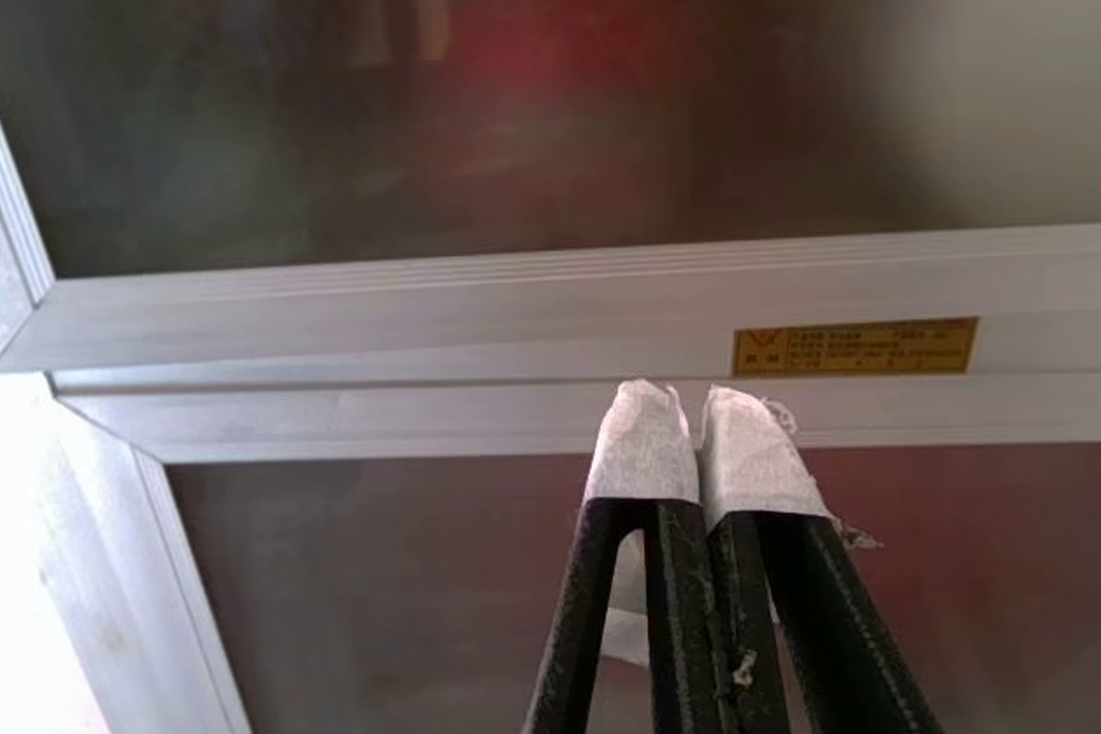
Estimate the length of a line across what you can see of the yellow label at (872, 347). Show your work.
Real size: about 9.0 cm
Edges: (732, 351), (973, 345)
Size in the image = sqrt((973 - 732)^2 + (351 - 345)^2) = 241 px
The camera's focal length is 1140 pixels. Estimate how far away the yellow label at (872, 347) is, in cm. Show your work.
Distance from the camera = focal length * real size / size in the image = 1140 * 9.0 / 241 = 42.6 cm
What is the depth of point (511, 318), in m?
0.42
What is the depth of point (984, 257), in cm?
40.3
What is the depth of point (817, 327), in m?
0.42
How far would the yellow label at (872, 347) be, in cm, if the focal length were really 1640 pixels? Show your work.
Distance from the camera = focal length * real size / size in the image = 1640 * 9.0 / 241 = 61.2 cm
